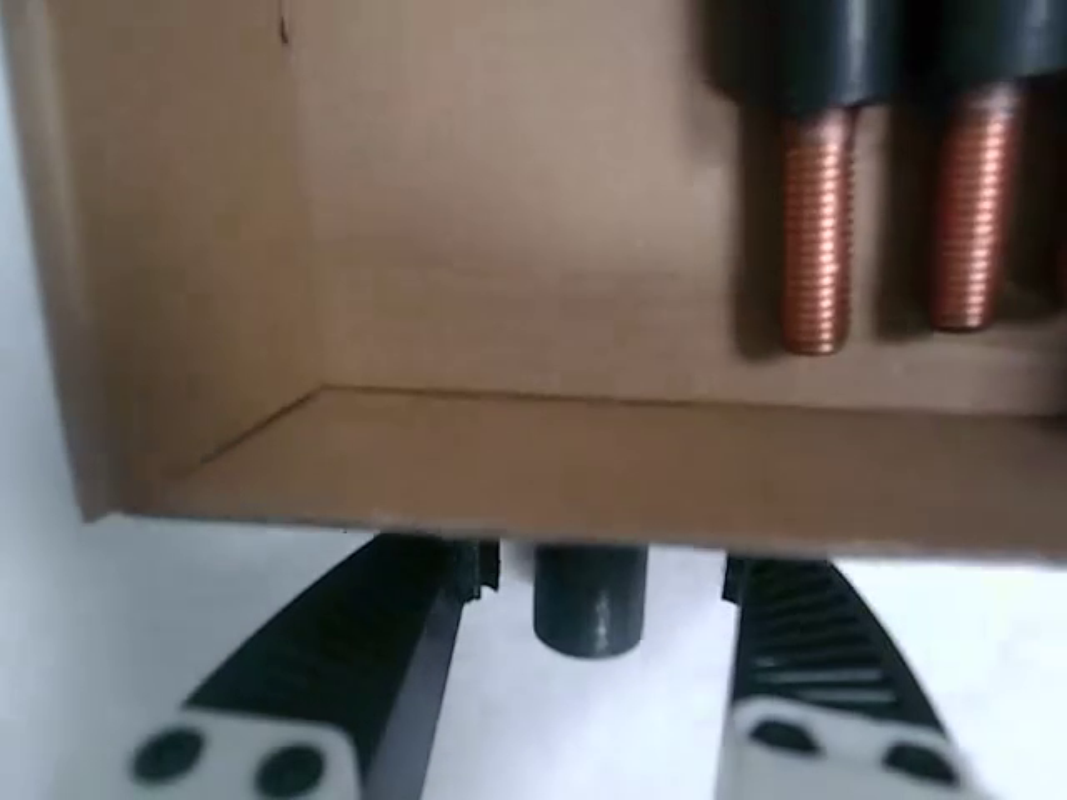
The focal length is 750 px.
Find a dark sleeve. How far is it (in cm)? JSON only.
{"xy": [591, 600], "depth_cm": 11.5}
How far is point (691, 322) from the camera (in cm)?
11.9
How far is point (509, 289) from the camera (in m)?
0.12
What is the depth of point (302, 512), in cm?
8.6
